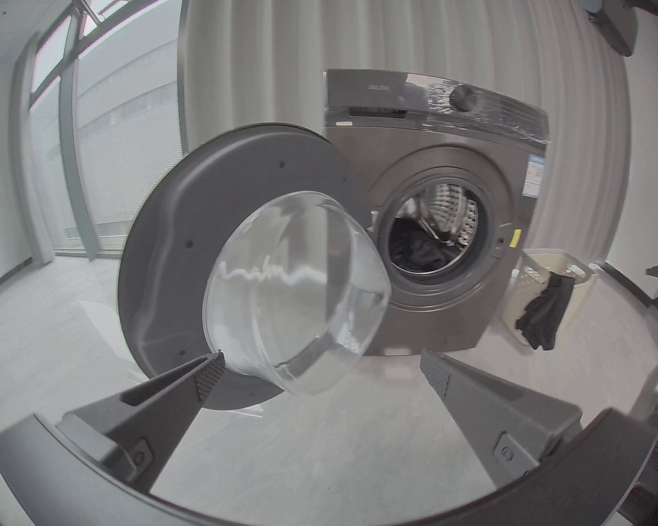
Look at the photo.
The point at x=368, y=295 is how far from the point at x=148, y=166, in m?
1.435 m.

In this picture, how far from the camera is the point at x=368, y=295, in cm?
35.2 cm.

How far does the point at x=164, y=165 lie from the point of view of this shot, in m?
0.913 m.

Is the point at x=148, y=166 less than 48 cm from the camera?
No.

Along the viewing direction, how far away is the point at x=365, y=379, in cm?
64.4 cm.

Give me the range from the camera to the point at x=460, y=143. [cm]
37.1 cm.

